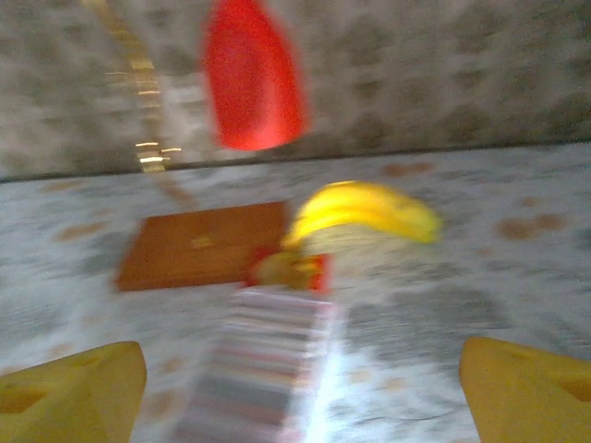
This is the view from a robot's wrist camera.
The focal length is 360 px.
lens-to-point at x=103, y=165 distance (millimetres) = 700
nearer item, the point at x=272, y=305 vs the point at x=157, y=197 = point at x=272, y=305
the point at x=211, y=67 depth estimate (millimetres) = 279
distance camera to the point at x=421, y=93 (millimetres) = 526
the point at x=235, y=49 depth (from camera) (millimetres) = 262
